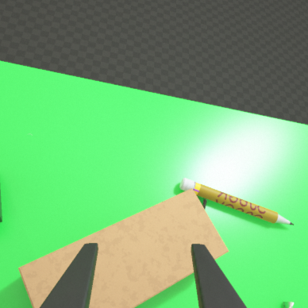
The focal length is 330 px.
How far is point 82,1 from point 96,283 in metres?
1.753

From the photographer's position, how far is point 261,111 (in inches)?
66.21

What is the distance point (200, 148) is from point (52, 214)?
0.480 feet

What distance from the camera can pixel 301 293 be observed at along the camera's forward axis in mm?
275

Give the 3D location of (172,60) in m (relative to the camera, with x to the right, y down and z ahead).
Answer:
(0.090, -0.474, 1.679)

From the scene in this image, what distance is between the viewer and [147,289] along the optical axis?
0.211 m

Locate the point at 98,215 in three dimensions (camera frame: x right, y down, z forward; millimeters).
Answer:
(-43, 48, 259)

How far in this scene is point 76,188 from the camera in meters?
0.264

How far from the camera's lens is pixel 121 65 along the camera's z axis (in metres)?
1.573

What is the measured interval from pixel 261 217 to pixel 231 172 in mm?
49

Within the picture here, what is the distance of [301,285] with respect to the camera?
0.278 meters

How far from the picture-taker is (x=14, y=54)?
4.716 ft

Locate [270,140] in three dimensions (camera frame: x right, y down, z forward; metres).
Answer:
(0.120, -0.014, 0.344)

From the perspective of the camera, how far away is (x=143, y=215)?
0.766ft

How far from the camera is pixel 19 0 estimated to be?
1.588 m

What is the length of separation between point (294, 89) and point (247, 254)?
1752 millimetres
